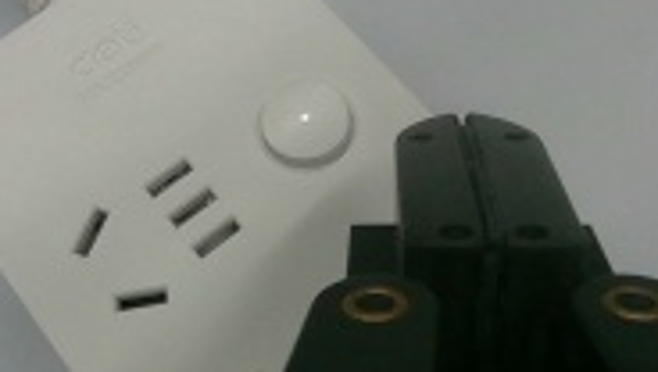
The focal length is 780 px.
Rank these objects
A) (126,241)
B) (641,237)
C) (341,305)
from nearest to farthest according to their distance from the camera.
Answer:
(341,305) < (126,241) < (641,237)

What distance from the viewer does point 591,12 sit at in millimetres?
165

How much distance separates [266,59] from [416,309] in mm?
70

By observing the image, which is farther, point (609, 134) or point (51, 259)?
point (609, 134)

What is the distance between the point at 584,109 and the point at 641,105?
0.039 feet

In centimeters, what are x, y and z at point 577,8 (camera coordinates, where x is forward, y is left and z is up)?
(16.6, -5.4, 3.8)

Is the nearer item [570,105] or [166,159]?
[166,159]

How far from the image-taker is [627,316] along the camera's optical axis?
0.230 feet

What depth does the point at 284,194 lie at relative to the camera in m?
0.122

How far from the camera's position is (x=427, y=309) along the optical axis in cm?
7.2

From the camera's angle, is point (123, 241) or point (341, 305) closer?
point (341, 305)

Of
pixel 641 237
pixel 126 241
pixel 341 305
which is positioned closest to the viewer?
pixel 341 305

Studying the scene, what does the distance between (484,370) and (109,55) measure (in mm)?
85

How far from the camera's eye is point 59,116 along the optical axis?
5.11 inches

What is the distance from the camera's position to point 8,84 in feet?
0.435

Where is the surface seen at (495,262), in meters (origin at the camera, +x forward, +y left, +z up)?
(0.080, -0.018, -0.008)

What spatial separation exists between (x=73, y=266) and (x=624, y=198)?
10.1 cm

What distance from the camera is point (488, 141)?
4.05 inches

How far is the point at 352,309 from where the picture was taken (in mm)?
73

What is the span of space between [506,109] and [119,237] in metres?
0.081

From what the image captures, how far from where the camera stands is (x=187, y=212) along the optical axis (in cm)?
12.2

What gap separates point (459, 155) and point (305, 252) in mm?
31

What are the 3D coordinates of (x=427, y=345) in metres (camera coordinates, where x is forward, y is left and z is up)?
(0.067, -0.009, -0.014)
